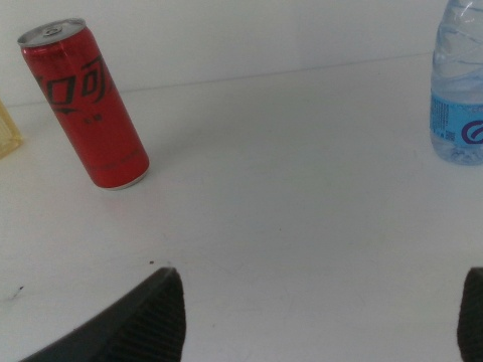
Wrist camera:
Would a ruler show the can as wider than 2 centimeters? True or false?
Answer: true
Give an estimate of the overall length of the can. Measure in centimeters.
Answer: approx. 15.2 centimeters
